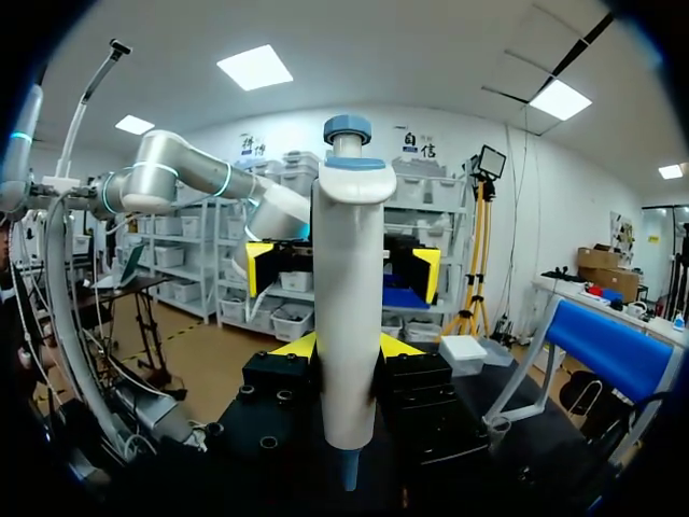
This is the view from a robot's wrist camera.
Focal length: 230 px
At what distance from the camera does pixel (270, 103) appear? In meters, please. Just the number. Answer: 2.235
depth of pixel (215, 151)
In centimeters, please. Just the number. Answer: 256.7
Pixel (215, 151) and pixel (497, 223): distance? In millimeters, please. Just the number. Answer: 3708
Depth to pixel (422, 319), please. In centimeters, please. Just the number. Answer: 219.6
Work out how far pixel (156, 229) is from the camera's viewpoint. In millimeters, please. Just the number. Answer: 2191
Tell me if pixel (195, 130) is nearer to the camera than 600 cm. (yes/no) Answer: yes
